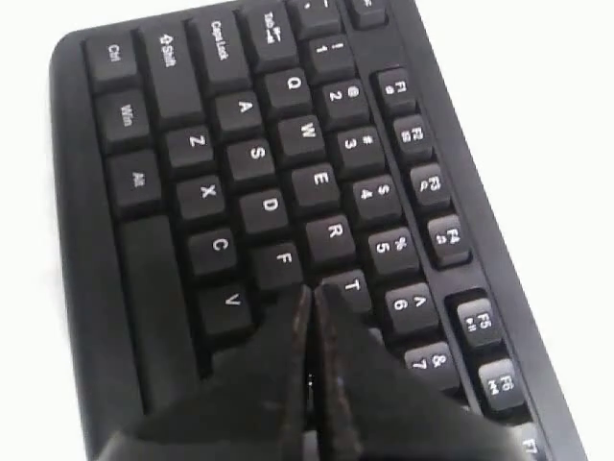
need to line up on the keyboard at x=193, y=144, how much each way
left by 3.9 cm, up by 3.9 cm
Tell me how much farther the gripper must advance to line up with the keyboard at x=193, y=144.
5.9 cm
